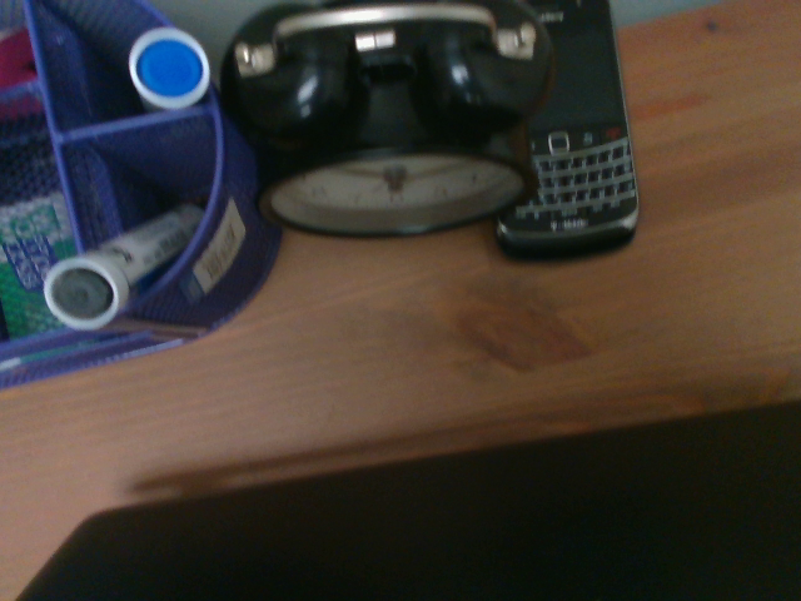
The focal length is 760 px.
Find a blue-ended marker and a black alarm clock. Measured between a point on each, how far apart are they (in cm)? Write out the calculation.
Blue-ended marker: pixel (168, 63), depth ≈ 17.5 cm
Black alarm clock: pixel (382, 113), depth ≈ 21.2 cm
Gap across the image ≈ 4.8 cm
Depth gap = 21.2 - 17.5 = 3.7 cm
Total distance = √(gap across the image² + depth gap²) = √(4.8² + 3.7²) = 6.1 cm
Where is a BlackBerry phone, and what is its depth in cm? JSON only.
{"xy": [582, 209], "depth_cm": 29.7}
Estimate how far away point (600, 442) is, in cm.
23.4
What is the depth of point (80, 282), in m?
0.181
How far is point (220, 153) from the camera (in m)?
0.203
